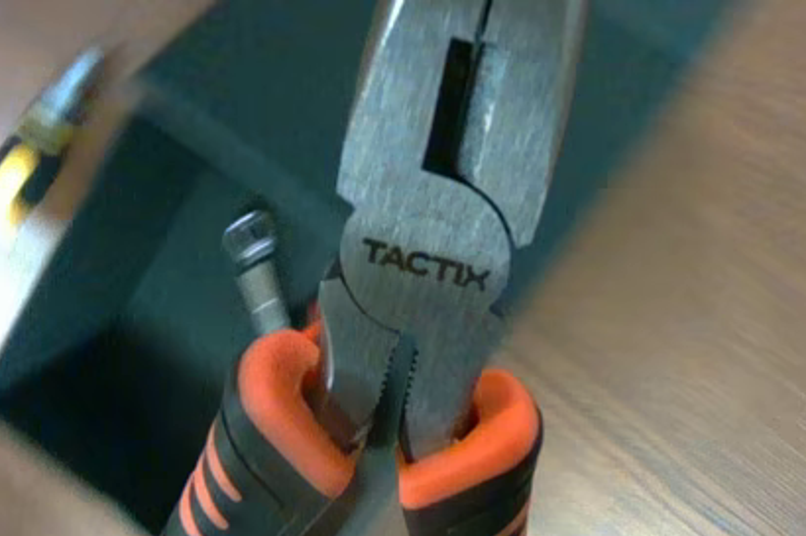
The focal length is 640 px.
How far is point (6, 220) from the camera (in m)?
0.368
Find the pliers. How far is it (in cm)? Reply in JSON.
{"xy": [256, 513], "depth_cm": 8.0}
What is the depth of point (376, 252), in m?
0.076
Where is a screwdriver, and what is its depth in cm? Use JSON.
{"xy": [24, 167], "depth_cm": 35.8}
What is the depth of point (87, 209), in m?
0.306
